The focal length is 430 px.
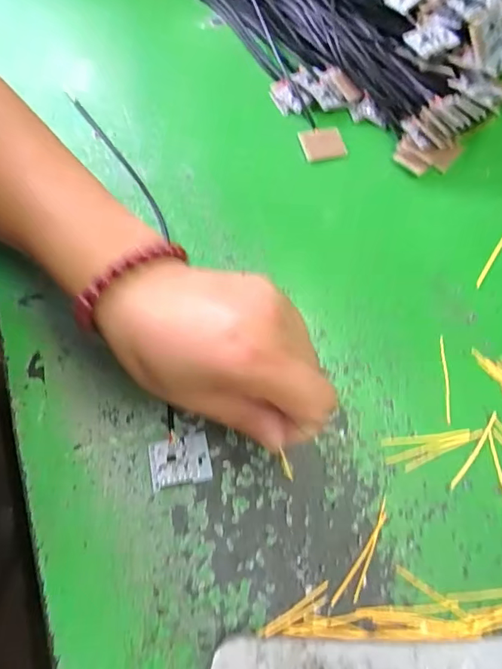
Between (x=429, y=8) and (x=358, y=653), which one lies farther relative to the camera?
(x=429, y=8)

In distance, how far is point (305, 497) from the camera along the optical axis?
0.235m

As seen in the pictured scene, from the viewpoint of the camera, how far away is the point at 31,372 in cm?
25.4

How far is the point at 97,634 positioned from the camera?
8.20 inches

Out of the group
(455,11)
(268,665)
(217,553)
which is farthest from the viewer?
(455,11)

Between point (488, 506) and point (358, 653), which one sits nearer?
point (358, 653)

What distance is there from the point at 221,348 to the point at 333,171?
205 millimetres

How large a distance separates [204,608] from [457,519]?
14.2cm

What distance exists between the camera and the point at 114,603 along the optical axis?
0.213 metres

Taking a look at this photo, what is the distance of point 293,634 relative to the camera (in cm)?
21.1

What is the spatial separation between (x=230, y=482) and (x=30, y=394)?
4.91 inches

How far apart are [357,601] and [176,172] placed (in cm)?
28.7

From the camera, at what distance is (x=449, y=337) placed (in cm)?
27.4

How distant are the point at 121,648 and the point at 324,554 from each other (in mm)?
108

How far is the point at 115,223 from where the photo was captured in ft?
0.691

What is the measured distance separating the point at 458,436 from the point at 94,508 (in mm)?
206

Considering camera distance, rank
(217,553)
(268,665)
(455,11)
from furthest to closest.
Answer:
(455,11)
(217,553)
(268,665)

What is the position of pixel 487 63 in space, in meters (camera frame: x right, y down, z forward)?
(0.169, -0.194, 0.309)

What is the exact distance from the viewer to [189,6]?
15.00 inches

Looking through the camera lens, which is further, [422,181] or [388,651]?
[422,181]

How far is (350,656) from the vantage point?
202 mm

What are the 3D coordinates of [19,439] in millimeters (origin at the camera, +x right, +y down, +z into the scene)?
(-128, 58, 240)

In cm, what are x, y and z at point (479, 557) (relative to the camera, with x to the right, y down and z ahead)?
(12.1, 11.8, 23.0)
